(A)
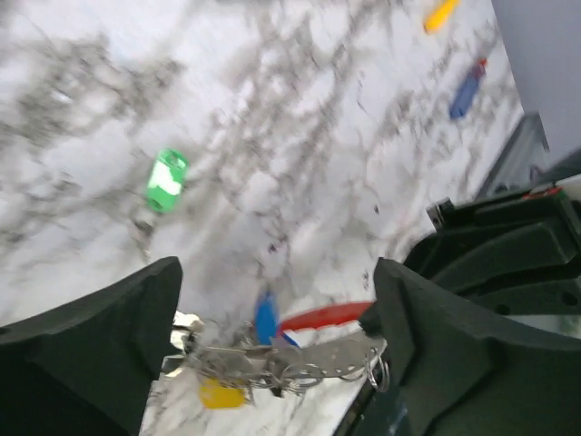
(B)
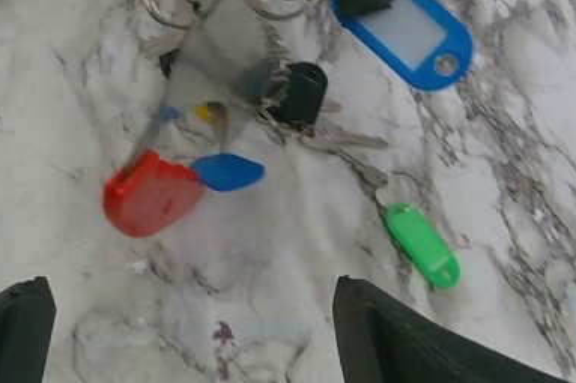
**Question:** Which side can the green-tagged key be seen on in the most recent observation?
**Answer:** right

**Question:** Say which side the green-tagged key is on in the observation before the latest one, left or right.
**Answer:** left

